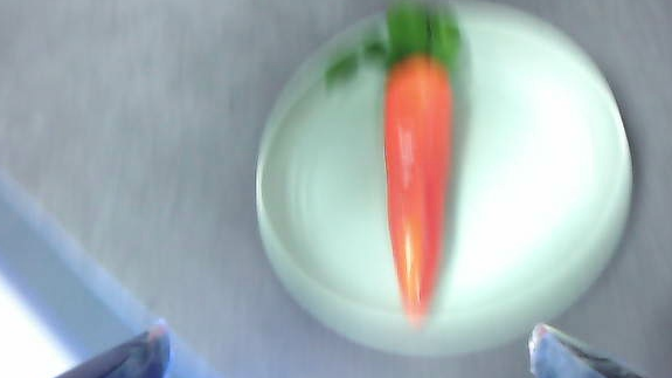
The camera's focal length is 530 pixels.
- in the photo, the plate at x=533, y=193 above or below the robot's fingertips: above
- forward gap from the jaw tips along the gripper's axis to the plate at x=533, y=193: 0.162 m
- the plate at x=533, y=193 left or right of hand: right
